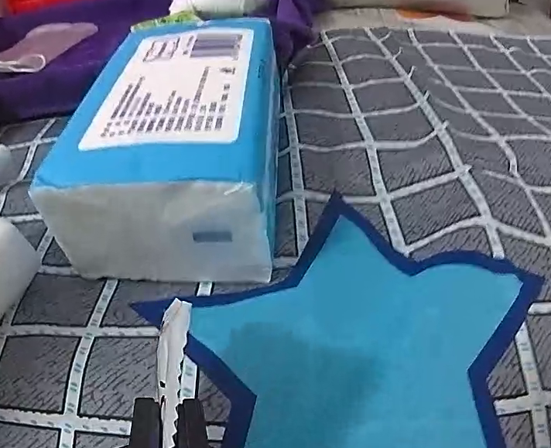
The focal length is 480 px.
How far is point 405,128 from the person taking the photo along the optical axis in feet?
0.872

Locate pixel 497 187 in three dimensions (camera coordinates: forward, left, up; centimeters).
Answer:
(21.8, -11.1, 2.1)

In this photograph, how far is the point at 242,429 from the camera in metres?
0.144

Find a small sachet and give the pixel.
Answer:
[172, 351]

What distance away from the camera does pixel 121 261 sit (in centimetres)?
18.9

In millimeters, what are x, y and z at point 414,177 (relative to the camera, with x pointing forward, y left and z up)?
(233, -70, 24)

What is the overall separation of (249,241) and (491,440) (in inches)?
4.41

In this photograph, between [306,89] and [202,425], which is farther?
[306,89]

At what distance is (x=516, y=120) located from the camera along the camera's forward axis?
27.9 cm

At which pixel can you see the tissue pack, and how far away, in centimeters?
(172, 150), 16.8 centimeters

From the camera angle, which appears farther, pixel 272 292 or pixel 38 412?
pixel 272 292

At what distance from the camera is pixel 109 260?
18.9 centimetres

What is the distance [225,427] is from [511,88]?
311mm

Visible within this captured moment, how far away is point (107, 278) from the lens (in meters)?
0.198

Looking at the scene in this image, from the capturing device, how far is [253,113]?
0.613ft

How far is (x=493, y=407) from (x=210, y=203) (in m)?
0.121

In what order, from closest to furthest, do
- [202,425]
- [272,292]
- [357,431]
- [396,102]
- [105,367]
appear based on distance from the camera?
[202,425]
[357,431]
[105,367]
[272,292]
[396,102]

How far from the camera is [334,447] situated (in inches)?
5.40

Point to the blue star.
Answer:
[357, 374]

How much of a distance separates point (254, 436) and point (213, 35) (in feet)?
0.655
